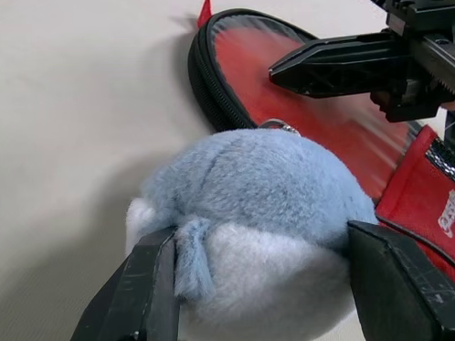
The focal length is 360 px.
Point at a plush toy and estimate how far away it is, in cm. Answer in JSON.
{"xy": [253, 212], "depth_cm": 8.8}
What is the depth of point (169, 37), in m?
0.22
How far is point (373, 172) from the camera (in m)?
0.21
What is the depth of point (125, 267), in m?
0.08
